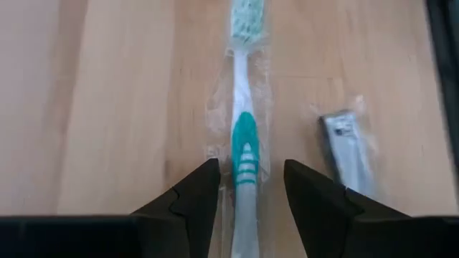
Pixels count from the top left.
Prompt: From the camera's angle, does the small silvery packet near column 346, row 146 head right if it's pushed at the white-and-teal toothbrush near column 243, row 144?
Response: no

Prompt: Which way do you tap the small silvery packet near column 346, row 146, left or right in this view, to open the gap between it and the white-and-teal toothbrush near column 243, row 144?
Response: right

